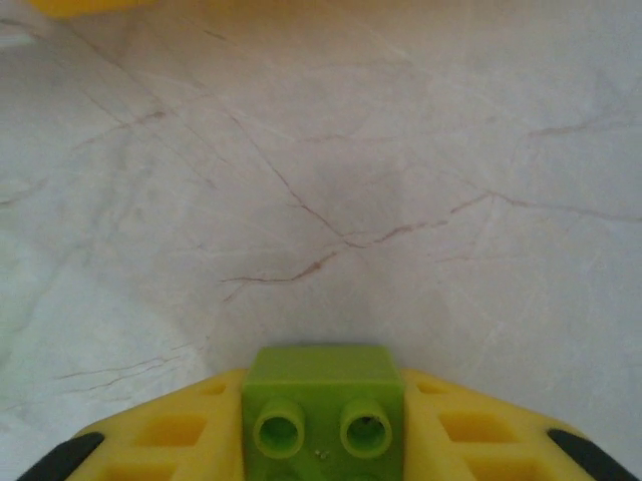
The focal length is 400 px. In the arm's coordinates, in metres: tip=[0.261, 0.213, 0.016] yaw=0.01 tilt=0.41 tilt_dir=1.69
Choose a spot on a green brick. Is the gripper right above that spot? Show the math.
Green brick: at (323, 391)
Where the gripper would land: (322, 390)
Offset right in the picture ≈ 0.001 m
Offset up in the picture ≈ 0.007 m
Picture right, in the arm's axes = (cos(yaw), sin(yaw)) = (cos(0.01), sin(0.01)) = (1.000, 0.010)
Picture up, in the arm's axes = (-sin(yaw), cos(yaw)) = (-0.010, 1.000)
Move = offset right × picture right + offset up × picture up = 0.001 × (1.000, 0.010) + 0.007 × (-0.010, 1.000) = (0.001, 0.007) m
Goal = tip + move = (0.261, 0.213) + (0.001, 0.007) = (0.262, 0.220) m
Distance to move = √(0.001² + 0.007²) = 0.007 m
Lined up (within 0.02 m)? 0.007 < 0.02, so yes
